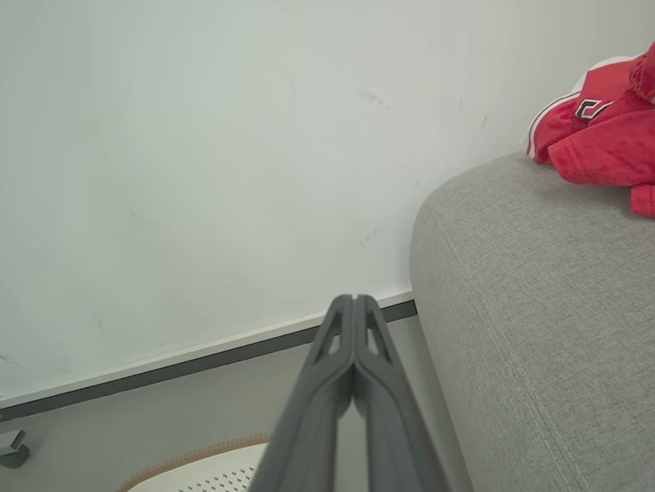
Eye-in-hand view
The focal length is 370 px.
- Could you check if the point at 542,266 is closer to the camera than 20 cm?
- No.
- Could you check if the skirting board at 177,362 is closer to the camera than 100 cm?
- Yes.
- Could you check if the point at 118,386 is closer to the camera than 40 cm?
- No.
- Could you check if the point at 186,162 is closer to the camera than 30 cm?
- No.
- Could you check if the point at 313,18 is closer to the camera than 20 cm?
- No.
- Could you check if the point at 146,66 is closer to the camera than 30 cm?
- No.
